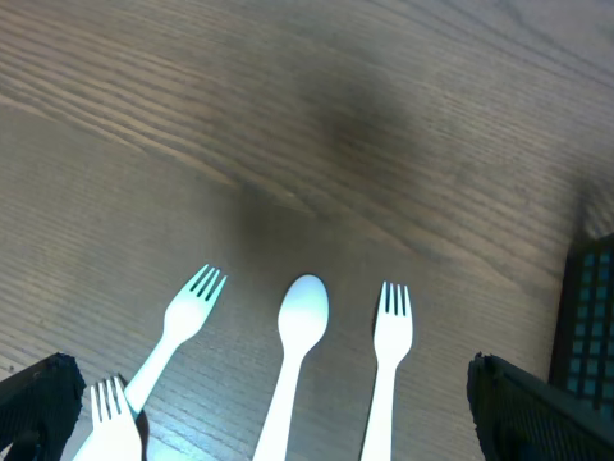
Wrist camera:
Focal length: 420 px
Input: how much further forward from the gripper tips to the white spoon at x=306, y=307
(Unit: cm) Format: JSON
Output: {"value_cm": 16.2}
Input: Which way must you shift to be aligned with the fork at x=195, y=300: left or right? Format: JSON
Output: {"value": "left"}
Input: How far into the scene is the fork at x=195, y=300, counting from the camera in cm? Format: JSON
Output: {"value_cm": 27.9}
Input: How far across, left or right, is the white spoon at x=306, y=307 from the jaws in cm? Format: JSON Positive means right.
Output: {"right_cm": 2.5}
